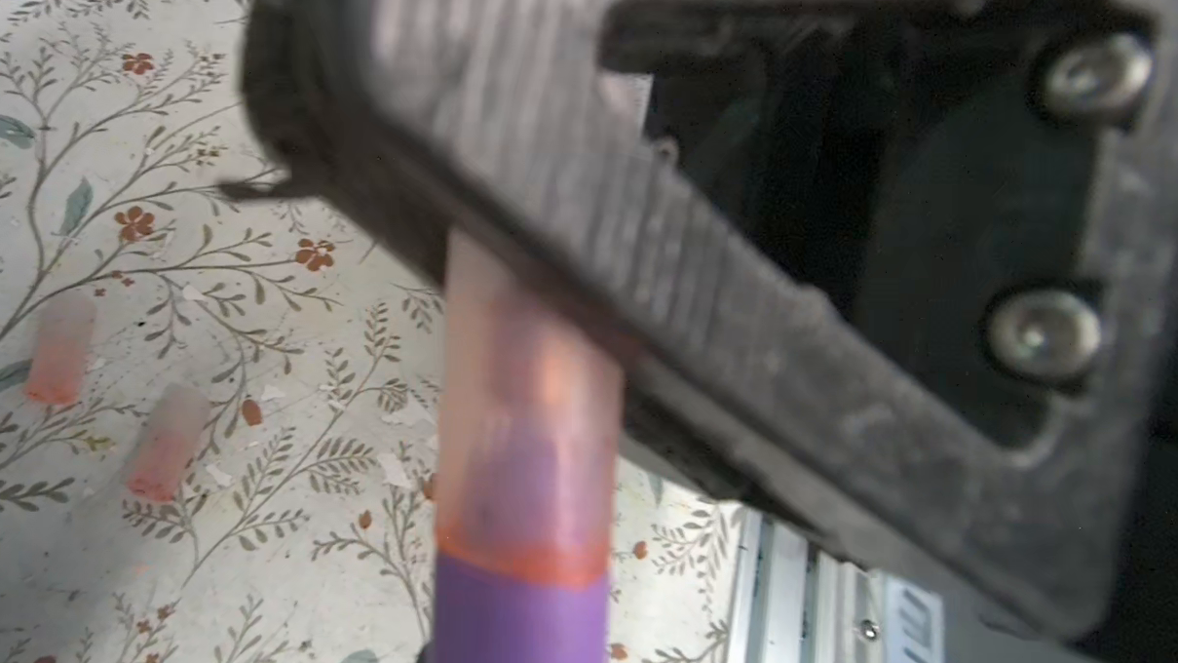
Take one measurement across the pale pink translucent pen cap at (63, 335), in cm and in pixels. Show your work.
Actual size ≈ 4.1 cm
Endpoints: (50, 405), (73, 291)
Apparent size = √((73 − 50)² + (405 − 291)²) = 116 px
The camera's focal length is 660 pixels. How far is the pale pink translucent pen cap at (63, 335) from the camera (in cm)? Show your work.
Depth = focal length × actual size ÷ apparent size = 660 × 4.1 ÷ 116 = 23.3 cm
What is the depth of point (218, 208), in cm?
30.1
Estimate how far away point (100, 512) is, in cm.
22.4
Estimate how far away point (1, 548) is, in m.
0.21
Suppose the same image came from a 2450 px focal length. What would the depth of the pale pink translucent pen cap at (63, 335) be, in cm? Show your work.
Depth = focal length × actual size ÷ apparent size = 2450 × 4.1 ÷ 116 = 86.6 cm
